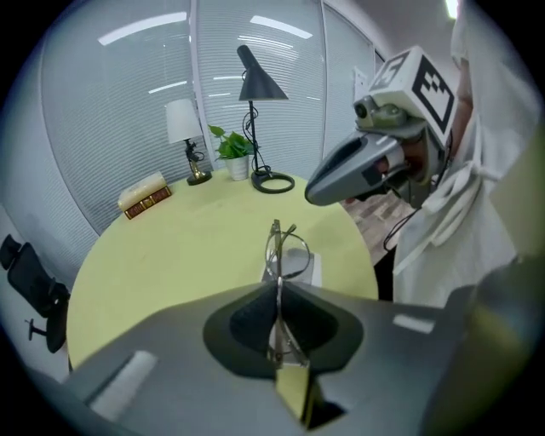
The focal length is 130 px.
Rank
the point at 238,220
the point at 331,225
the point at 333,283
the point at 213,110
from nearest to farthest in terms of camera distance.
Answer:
the point at 333,283 < the point at 331,225 < the point at 238,220 < the point at 213,110

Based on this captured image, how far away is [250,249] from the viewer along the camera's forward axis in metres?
0.25

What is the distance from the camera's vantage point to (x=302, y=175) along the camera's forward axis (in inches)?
50.05

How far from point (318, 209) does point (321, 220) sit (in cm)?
4.7

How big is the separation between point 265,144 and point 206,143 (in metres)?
0.43

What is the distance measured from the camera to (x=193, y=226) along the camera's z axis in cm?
31.7

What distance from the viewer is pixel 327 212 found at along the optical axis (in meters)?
0.33

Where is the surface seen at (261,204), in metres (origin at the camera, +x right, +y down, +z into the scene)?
(-0.039, -0.037, 0.375)

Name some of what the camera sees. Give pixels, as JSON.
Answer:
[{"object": "white glasses case", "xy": [312, 270]}]

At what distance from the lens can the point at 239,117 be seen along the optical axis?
0.72 m

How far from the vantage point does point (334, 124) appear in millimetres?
1123

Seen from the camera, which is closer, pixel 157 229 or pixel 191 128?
pixel 157 229

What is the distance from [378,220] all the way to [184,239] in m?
1.84

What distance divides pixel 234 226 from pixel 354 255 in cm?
27.6

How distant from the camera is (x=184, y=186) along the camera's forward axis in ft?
1.81

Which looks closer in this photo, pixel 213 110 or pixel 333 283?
pixel 333 283

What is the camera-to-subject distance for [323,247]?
0.24 meters

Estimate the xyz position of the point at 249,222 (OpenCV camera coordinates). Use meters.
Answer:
(-0.065, 0.014, 0.316)
